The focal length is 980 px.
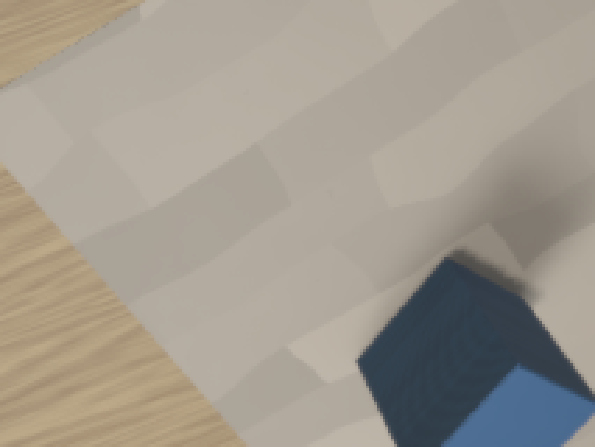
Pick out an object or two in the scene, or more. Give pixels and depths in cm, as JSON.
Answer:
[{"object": "block", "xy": [473, 386], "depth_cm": 33.8}]

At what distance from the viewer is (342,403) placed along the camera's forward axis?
406 millimetres

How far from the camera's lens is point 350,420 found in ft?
1.355

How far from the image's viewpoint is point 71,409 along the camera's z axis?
36.9 centimetres

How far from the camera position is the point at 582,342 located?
1.395 feet

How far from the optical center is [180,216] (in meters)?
0.335

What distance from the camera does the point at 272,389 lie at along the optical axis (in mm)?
391

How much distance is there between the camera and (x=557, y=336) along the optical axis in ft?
1.374
